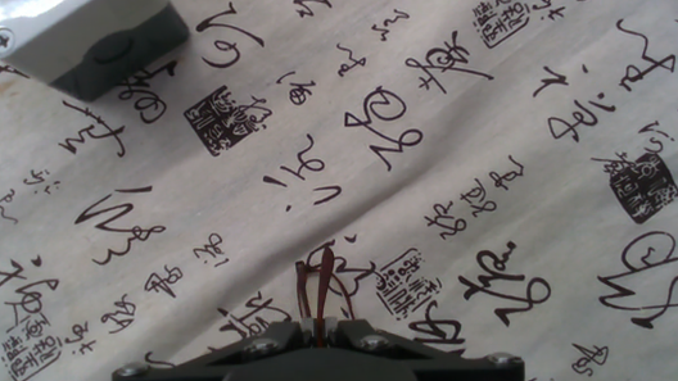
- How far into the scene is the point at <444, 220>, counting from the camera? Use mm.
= 312
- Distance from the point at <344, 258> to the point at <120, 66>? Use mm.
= 157
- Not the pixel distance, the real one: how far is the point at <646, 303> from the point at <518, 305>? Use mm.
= 66
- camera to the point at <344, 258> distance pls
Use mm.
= 313
